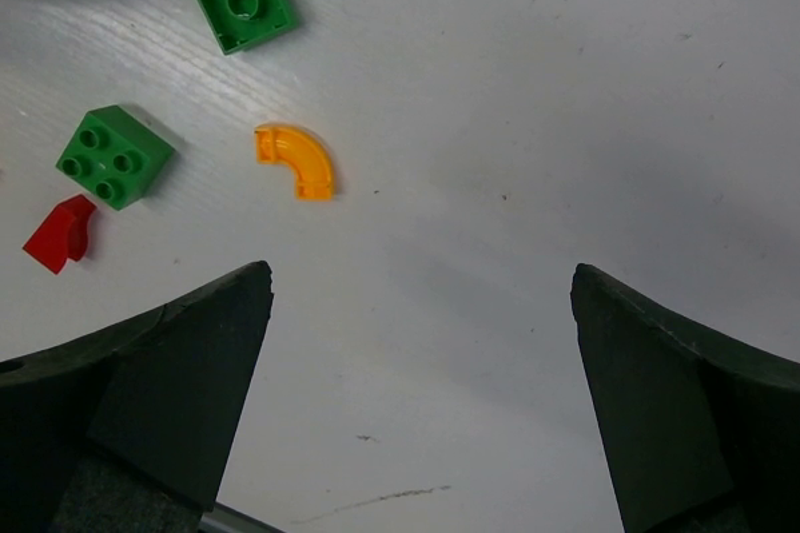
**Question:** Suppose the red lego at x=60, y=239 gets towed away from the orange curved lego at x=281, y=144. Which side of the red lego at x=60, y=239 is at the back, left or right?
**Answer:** Right

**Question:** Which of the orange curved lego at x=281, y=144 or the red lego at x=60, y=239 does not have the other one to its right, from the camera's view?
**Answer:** The orange curved lego

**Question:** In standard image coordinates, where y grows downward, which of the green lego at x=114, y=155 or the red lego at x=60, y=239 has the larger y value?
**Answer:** The red lego

